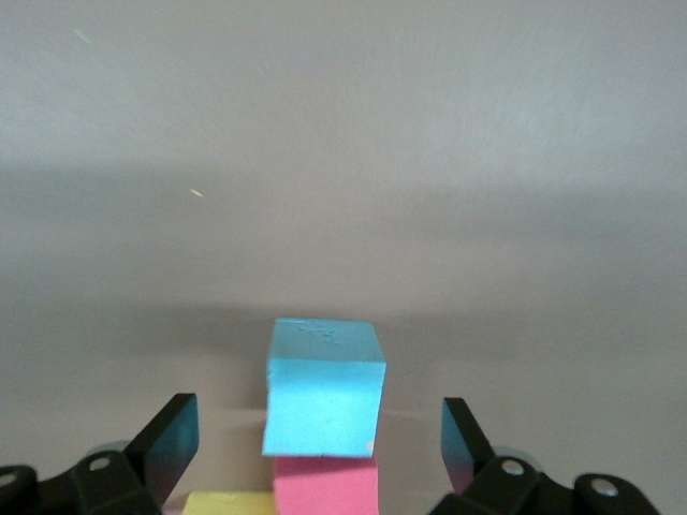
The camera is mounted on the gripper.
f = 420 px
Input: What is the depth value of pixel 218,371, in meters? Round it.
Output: 0.27
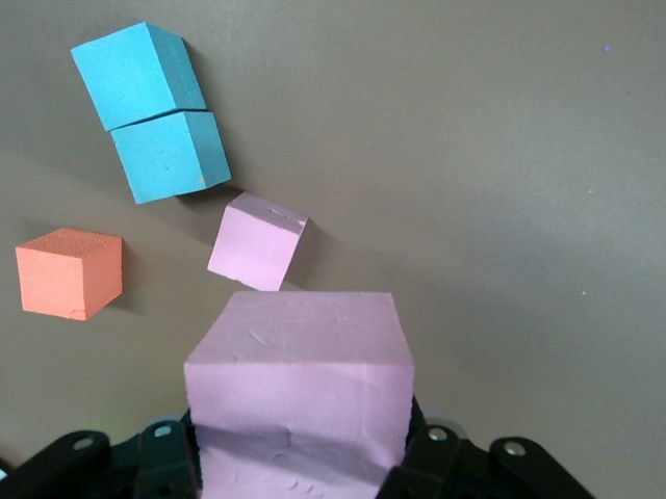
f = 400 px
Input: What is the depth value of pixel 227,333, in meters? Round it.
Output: 0.13
